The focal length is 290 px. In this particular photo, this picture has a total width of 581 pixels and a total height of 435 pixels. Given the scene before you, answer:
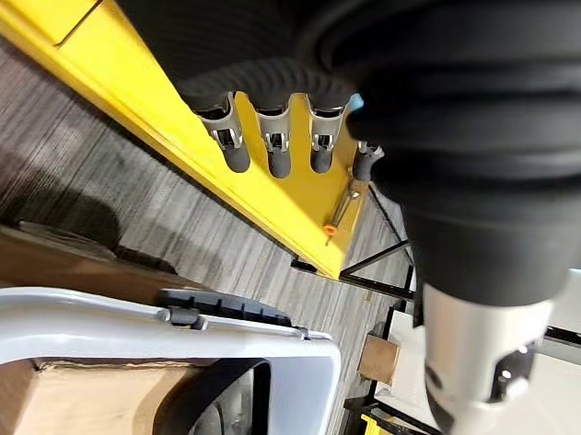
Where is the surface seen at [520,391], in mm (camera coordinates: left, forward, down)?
(-55, 66, 42)

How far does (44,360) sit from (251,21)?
189 millimetres

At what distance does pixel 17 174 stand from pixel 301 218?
20.30 inches

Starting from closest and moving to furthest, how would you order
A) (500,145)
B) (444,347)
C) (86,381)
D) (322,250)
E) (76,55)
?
(500,145)
(444,347)
(86,381)
(76,55)
(322,250)

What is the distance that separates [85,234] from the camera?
0.50 m

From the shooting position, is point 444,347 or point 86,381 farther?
point 86,381

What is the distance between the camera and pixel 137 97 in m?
0.39

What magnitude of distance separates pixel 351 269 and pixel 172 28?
863 mm

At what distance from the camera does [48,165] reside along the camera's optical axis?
1.503 feet

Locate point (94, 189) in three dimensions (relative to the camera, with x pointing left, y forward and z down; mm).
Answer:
(335, 505, -46)

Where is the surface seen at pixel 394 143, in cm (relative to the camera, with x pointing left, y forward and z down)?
(-2.1, 5.8, -1.5)

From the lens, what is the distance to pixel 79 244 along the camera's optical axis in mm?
422

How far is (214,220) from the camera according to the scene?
0.70 meters

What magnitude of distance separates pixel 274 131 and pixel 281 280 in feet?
2.66

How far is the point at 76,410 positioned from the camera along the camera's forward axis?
163mm

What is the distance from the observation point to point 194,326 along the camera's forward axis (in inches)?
6.69

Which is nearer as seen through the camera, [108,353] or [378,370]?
[108,353]

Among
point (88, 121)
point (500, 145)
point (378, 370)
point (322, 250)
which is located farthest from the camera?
point (378, 370)

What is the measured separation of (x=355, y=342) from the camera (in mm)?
1425

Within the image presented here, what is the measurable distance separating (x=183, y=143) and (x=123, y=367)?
1.122 feet

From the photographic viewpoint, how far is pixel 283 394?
13.61 inches

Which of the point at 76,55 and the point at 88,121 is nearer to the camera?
the point at 76,55

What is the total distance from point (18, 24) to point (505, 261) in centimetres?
44.8
